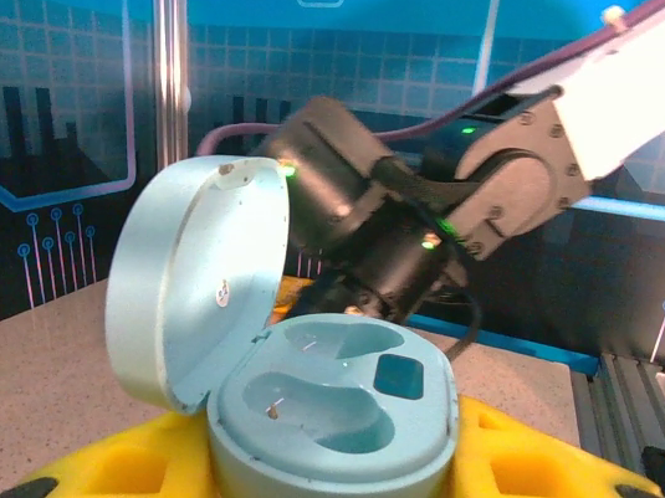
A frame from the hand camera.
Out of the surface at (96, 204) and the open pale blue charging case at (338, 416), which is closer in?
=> The open pale blue charging case at (338, 416).
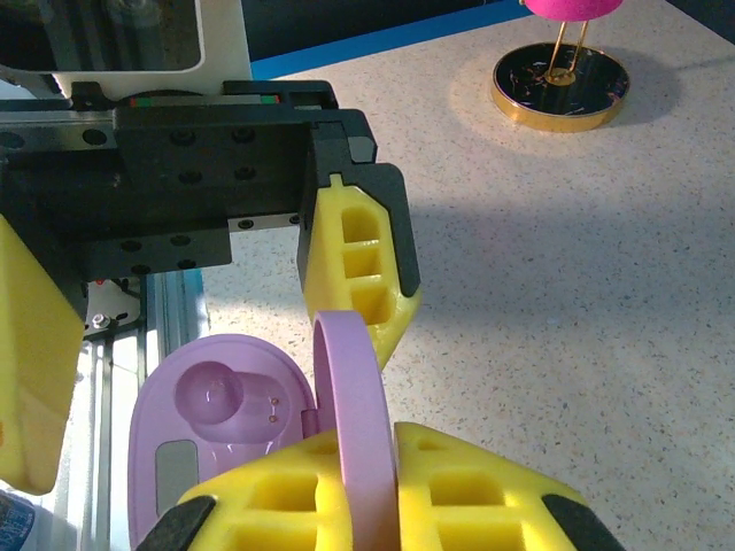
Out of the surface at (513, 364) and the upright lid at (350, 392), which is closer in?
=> The upright lid at (350, 392).
